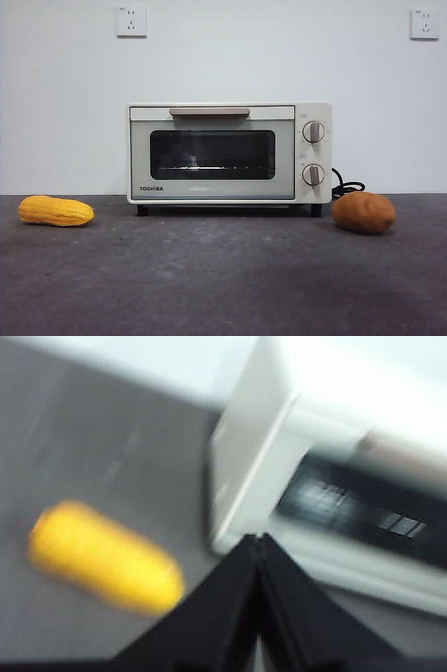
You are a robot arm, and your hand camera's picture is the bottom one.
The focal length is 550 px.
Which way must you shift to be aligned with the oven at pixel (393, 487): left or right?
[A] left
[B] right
B
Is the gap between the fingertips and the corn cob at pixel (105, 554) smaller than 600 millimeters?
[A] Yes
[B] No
A
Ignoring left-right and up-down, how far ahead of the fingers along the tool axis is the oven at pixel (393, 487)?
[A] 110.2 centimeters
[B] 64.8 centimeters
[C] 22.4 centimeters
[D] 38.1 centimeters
D
